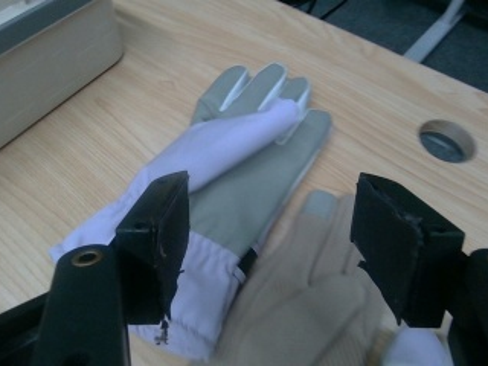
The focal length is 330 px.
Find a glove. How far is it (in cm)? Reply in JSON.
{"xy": [302, 321], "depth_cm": 19.6}
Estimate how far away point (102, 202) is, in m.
0.257
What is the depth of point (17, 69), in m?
0.252
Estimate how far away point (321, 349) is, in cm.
18.8
